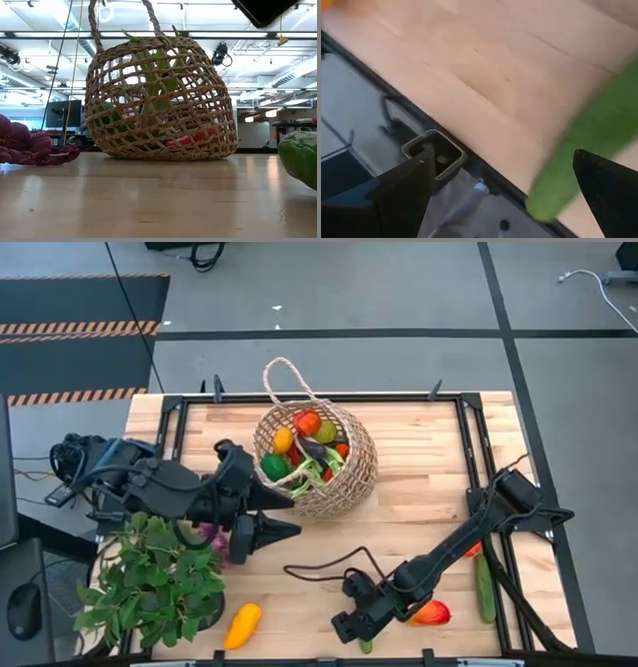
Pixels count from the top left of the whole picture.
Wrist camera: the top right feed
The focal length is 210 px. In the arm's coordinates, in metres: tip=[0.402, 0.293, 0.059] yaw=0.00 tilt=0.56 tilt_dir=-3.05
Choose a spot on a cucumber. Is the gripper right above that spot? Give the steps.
Cucumber: at (621, 113)
Spot straight below the gripper: (547, 115)
Gap right in the image ≈ 0.045 m
Gap up in the image ≈ 0.015 m
Image right, in the arm's axes = (cos(yaw), sin(yaw)) = (cos(0.00), sin(0.00)) = (1.000, 0.000)
Image up, in the arm's axes = (-sin(yaw), cos(yaw)) = (0.000, 1.000)
Move = gap right × image right + gap up × image up = 0.045 × (1.000, 0.000) + 0.015 × (0.000, 1.000) = (0.045, 0.015) m
Target = tip + move = (0.402, 0.293) + (0.045, 0.015) = (0.447, 0.308) m
Distance to move = √(0.045² + 0.015²) = 0.047 m
Lined up (within 0.02 m)? 0.047 ≥ 0.02, so no
